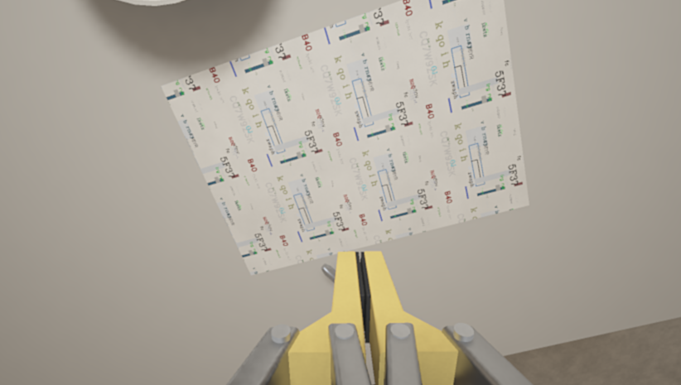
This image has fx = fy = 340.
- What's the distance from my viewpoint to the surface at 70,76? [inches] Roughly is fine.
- 12 in
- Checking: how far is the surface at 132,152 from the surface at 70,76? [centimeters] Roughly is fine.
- 8 cm
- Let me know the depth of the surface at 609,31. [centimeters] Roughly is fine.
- 27 cm
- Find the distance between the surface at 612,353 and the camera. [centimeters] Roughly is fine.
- 146 cm
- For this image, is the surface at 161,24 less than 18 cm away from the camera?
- nope
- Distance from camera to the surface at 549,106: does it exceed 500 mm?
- nope
